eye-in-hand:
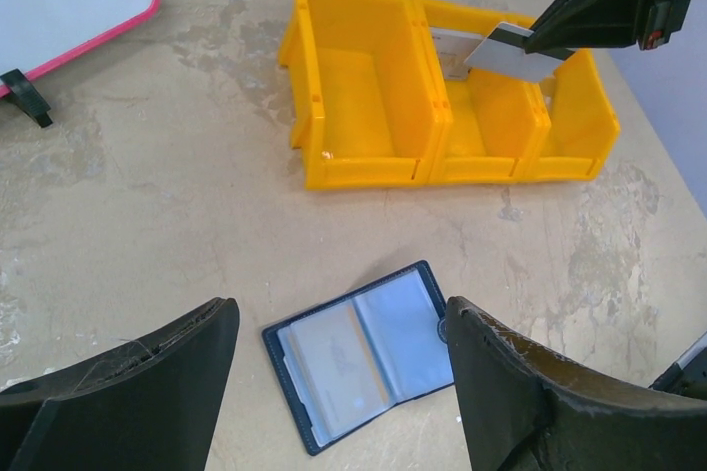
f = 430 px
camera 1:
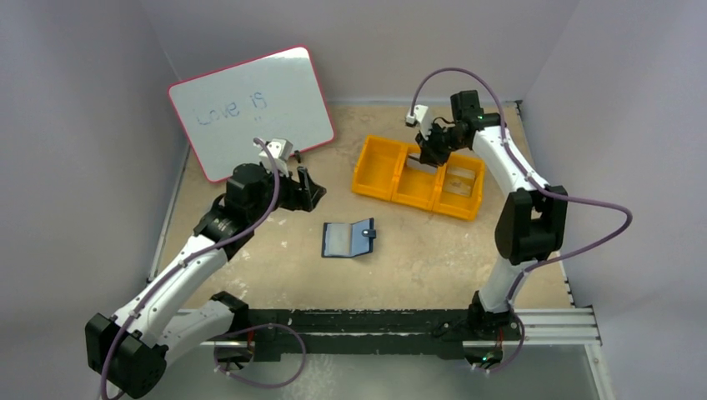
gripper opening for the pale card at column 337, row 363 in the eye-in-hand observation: 0.06 m.
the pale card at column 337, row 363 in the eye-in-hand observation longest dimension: 0.09 m.
